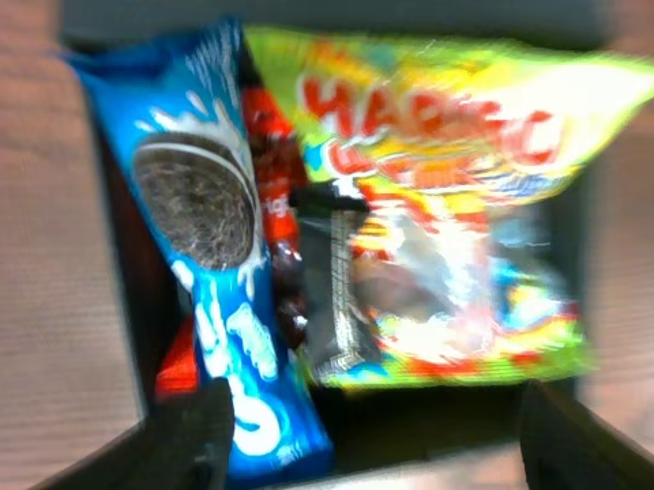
closer one (pixel (192,296), pixel (641,240)): pixel (192,296)
sensor-to-pixel (523,177) distance: 0.170 metres
pixel (150,362) or pixel (483,91) nearer camera: pixel (483,91)
pixel (457,154) z distance from camera: 0.164 metres
pixel (623,301) depth value: 0.275 metres
pixel (150,362)–pixel (457,154) distance: 0.144 metres
pixel (623,301) to pixel (192,296) straight line: 0.273 metres
